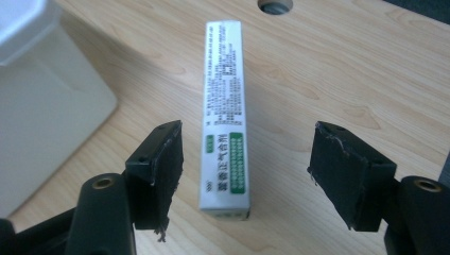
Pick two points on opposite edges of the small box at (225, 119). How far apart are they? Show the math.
Actual span ≈ 2.6 cm
Edge pixels: (203, 119), (245, 119)
Span in pixels = 245 − 203 = 42 px
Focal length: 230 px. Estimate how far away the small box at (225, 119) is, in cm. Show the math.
Distance = focal length × actual span / span in pixels = 230 × 2.6 / 42 = 14.2 cm
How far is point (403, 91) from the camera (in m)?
0.256
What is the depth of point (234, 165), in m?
0.132
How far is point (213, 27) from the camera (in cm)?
17.8
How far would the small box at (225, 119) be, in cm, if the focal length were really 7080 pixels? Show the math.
Distance = focal length × actual span / span in pixels = 7080 × 2.6 / 42 = 438.3 cm
